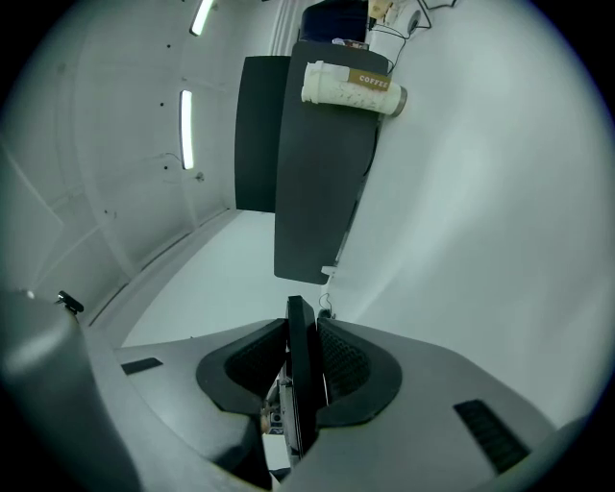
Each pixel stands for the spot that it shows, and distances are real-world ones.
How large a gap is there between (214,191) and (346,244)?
372.1 centimetres

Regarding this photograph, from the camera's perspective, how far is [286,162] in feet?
1.215

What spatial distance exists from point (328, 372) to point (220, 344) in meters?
0.075

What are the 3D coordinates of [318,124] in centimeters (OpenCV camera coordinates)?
(2.9, -30.5, 30.6)

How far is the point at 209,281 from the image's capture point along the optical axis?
155.4cm

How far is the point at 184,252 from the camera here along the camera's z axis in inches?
81.60

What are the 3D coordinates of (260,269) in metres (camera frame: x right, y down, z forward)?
(-0.601, 0.325, 1.830)

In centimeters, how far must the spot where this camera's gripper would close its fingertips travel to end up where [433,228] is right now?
16.8

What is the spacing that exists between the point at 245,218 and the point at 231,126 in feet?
6.849

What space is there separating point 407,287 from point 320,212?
1.117 ft

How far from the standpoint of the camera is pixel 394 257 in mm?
205

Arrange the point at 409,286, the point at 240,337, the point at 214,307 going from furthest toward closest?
1. the point at 214,307
2. the point at 409,286
3. the point at 240,337

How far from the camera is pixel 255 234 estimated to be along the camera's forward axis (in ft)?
8.262

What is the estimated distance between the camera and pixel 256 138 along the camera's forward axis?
0.443 metres

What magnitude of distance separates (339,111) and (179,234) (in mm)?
3422

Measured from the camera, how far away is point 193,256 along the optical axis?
1888mm

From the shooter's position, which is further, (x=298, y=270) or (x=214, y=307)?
(x=214, y=307)

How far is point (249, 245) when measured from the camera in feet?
7.331

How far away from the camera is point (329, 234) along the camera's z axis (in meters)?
0.495

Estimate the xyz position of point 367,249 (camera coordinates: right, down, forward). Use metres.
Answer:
(0.136, 0.011, 0.313)

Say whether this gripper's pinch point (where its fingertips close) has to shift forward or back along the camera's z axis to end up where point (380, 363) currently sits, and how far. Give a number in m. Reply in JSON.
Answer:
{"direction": "back", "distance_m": 0.058}

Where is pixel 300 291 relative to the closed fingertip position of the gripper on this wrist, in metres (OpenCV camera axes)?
(-0.070, 0.480, 1.492)

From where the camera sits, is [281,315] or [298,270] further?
[281,315]

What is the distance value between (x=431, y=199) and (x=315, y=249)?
41.9cm

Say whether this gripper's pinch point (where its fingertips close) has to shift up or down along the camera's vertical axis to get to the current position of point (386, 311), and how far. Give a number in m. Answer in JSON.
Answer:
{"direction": "down", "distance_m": 0.048}

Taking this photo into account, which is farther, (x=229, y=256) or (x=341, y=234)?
(x=229, y=256)

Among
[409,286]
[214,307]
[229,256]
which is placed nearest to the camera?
[409,286]
